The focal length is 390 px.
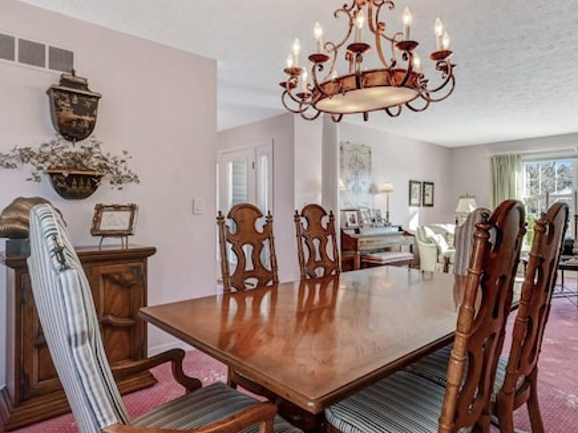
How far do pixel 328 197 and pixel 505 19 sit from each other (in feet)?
9.04

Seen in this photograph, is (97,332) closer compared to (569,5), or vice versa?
(97,332)

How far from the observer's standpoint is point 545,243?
1269 millimetres

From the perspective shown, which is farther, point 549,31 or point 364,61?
point 364,61

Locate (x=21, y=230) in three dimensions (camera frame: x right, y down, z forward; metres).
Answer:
(-1.41, 0.07, 2.27)

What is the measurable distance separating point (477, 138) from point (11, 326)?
6.69m

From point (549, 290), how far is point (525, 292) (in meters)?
0.34

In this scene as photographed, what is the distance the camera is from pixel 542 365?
272cm

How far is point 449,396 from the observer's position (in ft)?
3.38

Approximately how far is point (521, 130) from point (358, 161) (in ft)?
8.76

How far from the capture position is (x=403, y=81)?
5.50 ft

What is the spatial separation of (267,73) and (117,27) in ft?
4.21

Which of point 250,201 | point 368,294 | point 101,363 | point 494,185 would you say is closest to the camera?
point 101,363

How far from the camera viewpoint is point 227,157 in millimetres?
6021

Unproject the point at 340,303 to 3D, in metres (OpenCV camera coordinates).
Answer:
(0.24, 0.40, 1.80)

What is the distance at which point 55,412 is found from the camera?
7.58ft

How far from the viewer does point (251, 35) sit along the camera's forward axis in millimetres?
2840

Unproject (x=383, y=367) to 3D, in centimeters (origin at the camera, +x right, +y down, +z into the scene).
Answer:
(26, 41, 108)

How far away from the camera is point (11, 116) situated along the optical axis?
2.54 m

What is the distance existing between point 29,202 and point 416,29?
2.65 meters

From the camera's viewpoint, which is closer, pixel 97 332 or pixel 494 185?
pixel 97 332

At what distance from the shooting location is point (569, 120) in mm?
5039

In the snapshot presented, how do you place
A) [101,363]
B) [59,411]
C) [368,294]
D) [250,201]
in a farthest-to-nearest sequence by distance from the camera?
[250,201] → [59,411] → [368,294] → [101,363]
